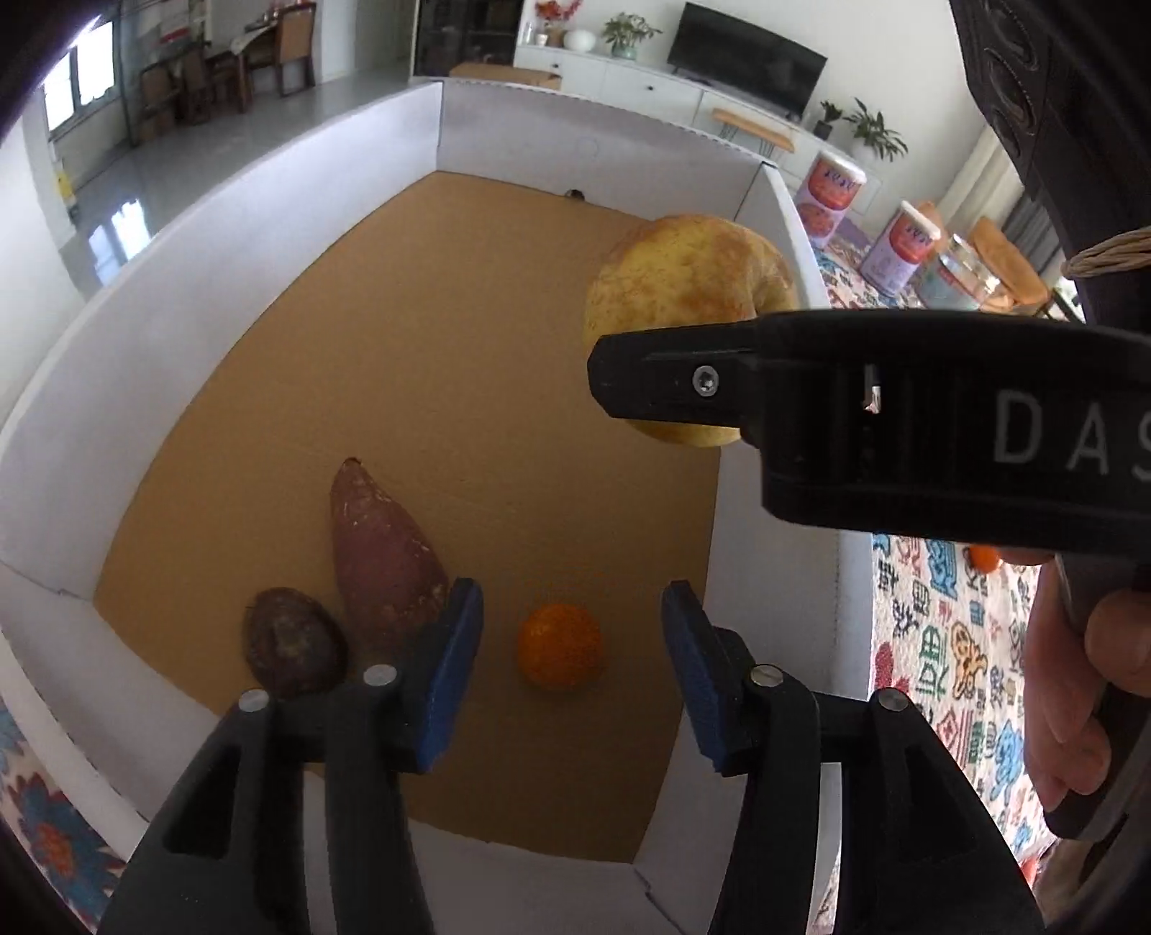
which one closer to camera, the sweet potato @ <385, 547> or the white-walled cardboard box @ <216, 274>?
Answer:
sweet potato
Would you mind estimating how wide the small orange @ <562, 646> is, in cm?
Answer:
3.2
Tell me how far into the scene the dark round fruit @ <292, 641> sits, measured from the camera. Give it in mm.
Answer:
124
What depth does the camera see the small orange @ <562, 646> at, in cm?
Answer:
14.9
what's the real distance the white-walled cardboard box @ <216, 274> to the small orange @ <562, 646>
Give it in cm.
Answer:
25.0
